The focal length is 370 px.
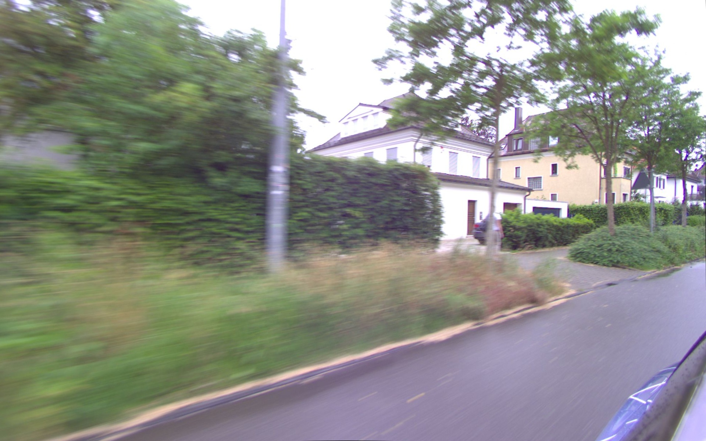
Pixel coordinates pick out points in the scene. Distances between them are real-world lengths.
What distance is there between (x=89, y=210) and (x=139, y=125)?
67.9 inches

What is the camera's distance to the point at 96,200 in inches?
234

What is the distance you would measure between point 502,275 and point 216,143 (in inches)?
263

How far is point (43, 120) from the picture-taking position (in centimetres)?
821

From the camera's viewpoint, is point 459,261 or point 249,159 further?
point 249,159

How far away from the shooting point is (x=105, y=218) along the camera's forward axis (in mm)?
6058

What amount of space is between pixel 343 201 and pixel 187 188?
3.53 meters

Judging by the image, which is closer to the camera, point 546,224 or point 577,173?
point 546,224

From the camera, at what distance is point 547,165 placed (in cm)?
3801

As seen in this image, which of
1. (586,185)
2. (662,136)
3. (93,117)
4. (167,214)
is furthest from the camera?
(586,185)

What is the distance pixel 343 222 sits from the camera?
29.2ft

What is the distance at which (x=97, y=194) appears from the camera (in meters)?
5.93

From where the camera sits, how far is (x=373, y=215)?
9661mm

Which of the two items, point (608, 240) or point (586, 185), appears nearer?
point (608, 240)

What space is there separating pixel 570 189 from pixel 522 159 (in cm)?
602

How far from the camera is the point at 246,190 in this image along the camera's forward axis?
722 cm

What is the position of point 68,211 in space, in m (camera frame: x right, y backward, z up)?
(-4.39, -5.73, 0.06)

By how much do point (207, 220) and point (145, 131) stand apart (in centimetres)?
207

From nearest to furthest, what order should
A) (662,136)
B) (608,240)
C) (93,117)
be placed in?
1. (93,117)
2. (608,240)
3. (662,136)

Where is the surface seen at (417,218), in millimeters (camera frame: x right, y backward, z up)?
(1967, -10328, -48)

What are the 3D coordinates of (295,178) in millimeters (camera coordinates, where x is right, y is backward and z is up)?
(-1181, -8169, 824)

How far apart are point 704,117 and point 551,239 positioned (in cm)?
898

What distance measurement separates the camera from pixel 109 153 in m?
6.40
